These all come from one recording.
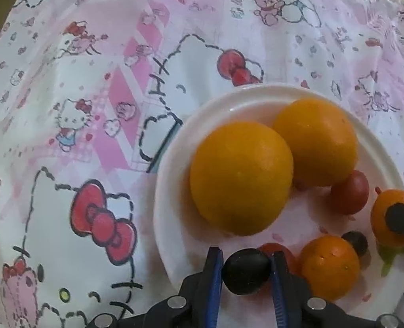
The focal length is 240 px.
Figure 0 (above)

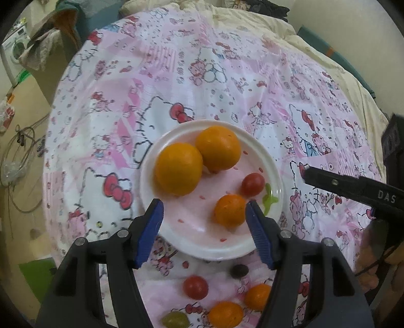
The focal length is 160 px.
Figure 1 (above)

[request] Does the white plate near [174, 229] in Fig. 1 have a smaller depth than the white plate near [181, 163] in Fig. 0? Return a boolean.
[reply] False
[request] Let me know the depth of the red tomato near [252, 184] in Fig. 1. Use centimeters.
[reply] 20.6
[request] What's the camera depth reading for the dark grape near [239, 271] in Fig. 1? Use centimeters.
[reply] 16.5
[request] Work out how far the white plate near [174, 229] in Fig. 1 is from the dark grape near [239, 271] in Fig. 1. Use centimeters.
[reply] 10.0
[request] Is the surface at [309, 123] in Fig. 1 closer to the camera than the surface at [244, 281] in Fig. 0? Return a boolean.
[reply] False
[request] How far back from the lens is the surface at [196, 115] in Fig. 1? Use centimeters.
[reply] 26.1
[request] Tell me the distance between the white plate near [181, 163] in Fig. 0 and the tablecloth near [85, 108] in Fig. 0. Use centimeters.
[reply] 7.6
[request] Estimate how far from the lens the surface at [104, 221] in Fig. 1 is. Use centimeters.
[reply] 14.8
